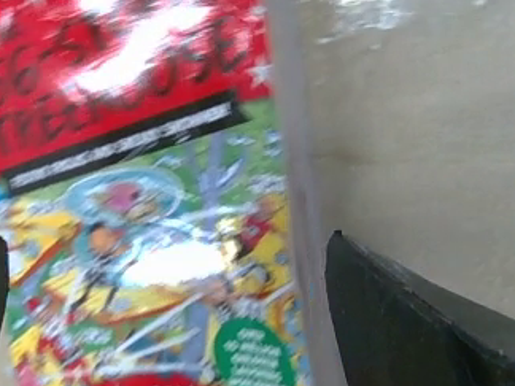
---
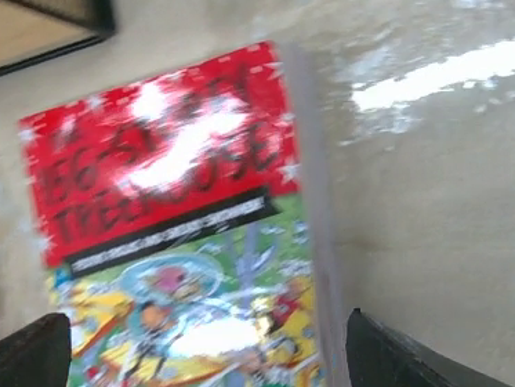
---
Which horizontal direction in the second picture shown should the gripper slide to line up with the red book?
left
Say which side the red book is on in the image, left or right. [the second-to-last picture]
left
